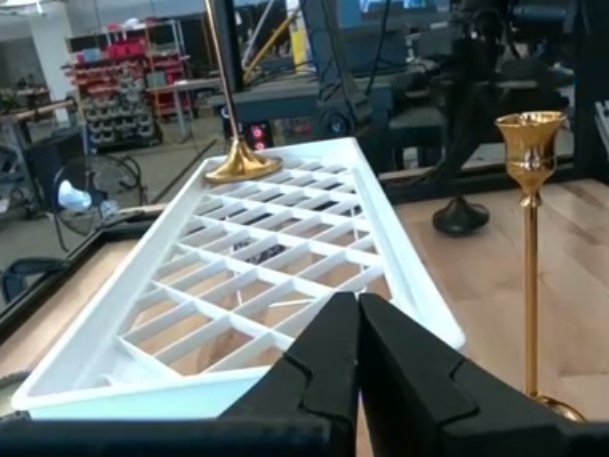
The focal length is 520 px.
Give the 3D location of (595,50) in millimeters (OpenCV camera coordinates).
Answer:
(415, -254, 726)

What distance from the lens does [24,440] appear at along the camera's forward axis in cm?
3.5

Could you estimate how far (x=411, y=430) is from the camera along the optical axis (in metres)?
0.068

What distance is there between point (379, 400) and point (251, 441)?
0.053 m

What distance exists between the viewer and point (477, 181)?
0.772 m

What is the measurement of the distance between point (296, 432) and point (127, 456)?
12mm

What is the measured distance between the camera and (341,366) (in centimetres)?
7.2

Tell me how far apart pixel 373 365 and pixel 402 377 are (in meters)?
0.015

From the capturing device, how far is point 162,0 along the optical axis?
168.13 inches

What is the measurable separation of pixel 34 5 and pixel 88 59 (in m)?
0.620

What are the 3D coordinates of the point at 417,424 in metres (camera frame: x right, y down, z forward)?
(0.014, 0.025, 0.065)

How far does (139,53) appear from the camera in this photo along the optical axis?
4.189 meters

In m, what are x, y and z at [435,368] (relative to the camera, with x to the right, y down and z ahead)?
(0.018, 0.019, 0.071)

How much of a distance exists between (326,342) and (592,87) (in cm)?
81.8

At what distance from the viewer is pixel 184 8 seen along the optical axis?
4336 mm

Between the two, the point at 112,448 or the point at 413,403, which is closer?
the point at 112,448

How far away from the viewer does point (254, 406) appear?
61 mm

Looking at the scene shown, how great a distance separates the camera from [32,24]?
411.2 cm

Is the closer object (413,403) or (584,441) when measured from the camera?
(584,441)
